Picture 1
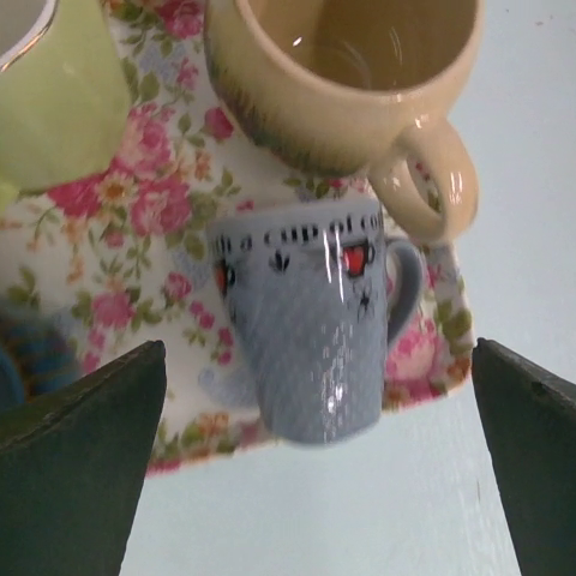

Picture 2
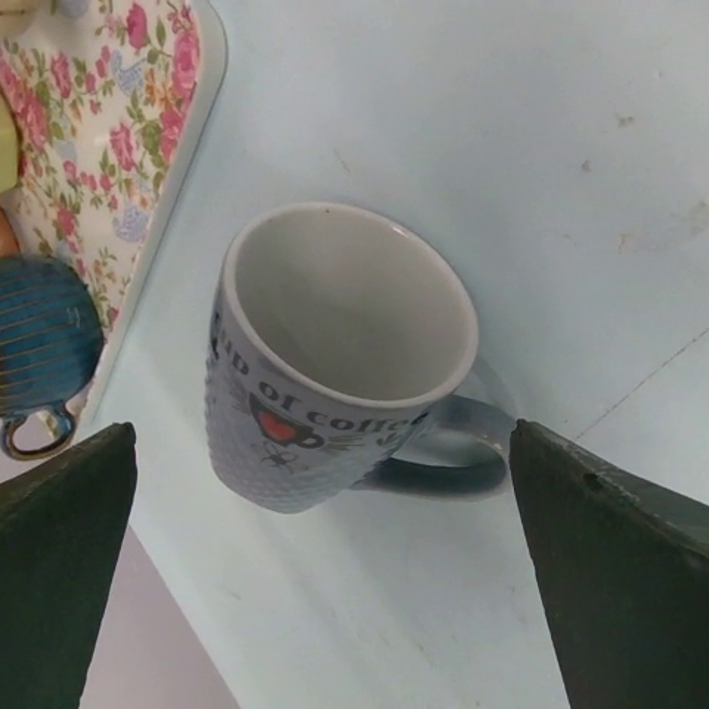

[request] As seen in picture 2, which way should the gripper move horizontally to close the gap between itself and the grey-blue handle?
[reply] right
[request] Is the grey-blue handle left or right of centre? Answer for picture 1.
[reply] right
